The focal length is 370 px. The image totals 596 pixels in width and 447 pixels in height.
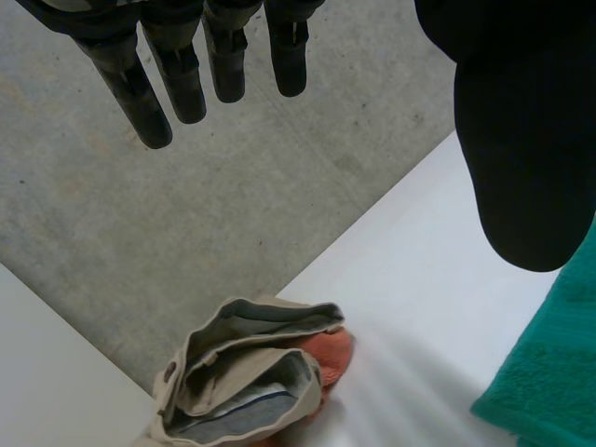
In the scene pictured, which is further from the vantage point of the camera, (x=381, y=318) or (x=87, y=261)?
(x=87, y=261)

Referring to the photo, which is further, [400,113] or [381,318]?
[400,113]

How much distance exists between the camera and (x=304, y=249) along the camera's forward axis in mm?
749

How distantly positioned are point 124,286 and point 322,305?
0.47 meters

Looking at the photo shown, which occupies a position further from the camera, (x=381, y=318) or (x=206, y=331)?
(x=381, y=318)

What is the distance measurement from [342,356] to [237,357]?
10.4 centimetres

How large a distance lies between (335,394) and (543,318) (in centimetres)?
19.3

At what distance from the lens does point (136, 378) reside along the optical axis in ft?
2.33

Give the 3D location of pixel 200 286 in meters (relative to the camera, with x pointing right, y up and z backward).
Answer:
(-0.193, -0.117, -0.717)

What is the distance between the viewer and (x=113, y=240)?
677mm

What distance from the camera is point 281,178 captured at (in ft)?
2.39

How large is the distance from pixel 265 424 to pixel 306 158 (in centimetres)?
54.2

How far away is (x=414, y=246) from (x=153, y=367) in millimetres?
558

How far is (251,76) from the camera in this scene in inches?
27.46

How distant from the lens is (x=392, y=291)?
0.43 meters

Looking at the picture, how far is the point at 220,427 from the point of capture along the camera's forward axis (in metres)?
0.28

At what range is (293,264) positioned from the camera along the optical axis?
29.46 inches

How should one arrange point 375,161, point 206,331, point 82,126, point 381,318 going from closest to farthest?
point 206,331 → point 381,318 → point 82,126 → point 375,161

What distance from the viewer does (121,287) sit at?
689mm

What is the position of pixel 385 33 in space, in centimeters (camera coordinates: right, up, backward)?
(17.5, 39.4, -73.9)

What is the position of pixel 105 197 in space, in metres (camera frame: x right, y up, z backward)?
(-0.355, 0.053, -0.668)

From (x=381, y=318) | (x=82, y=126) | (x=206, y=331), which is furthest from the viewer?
(x=82, y=126)

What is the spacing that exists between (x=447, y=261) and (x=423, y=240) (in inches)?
3.10
